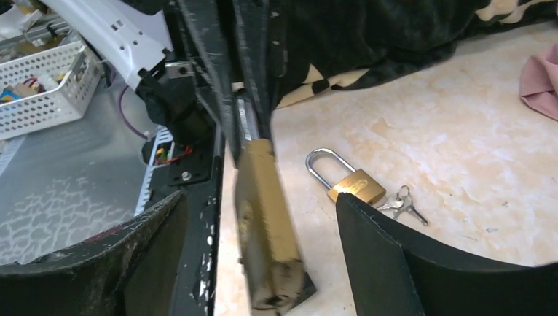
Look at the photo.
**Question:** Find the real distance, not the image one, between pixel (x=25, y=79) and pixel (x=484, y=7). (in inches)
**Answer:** 38.2 inches

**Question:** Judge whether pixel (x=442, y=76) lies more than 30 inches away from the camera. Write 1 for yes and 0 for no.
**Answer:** 0

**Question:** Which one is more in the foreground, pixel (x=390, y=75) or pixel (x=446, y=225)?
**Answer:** pixel (x=446, y=225)

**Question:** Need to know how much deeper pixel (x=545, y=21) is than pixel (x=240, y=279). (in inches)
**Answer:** 5.6 inches

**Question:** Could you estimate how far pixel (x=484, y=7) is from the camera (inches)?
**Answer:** 17.7 inches

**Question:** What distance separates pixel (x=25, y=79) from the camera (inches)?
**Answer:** 29.8 inches

